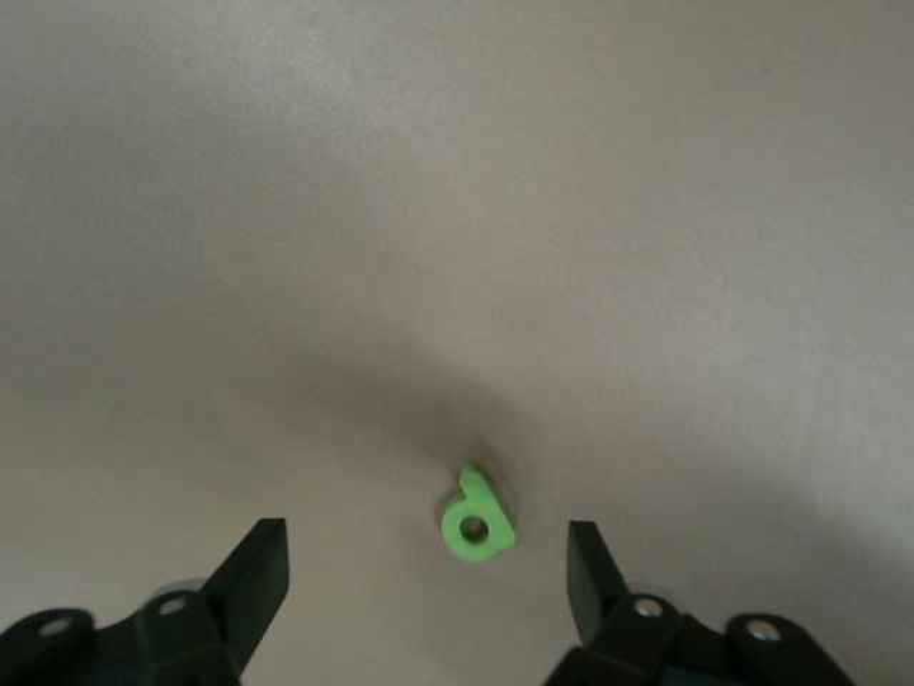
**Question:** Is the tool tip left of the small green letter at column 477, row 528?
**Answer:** Yep

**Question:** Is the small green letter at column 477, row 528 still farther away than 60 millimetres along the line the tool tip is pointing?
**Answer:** Nope

